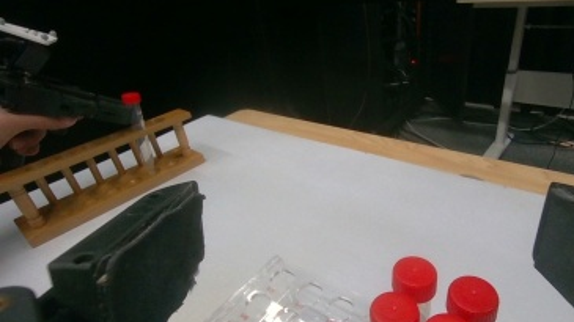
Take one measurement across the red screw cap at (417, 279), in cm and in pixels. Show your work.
Actual span: about 2.0 cm
Opposite edges: (392, 279), (436, 279)
Span in the image = 436 - 392 = 44 px
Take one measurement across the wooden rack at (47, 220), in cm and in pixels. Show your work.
Actual span: about 8.8 cm
Opposite edges: (90, 142), (120, 203)
Span in the image = sqrt((120 - 90)^2 + (203 - 142)^2) = 68 px
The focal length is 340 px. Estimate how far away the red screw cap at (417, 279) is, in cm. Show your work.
Distance = focal length * actual span / span in the image = 340 * 2.0 / 44 = 15.5 cm
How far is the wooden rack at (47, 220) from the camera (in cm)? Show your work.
Distance = focal length * actual span / span in the image = 340 * 8.8 / 68 = 44.0 cm
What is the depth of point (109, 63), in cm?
114.7
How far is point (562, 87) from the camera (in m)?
1.496
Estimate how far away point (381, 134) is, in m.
1.836
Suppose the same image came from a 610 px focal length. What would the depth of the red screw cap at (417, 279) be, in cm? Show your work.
Distance = focal length * actual span / span in the image = 610 * 2.0 / 44 = 27.7 cm
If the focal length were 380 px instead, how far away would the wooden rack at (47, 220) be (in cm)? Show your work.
Distance = focal length * actual span / span in the image = 380 * 8.8 / 68 = 49.2 cm
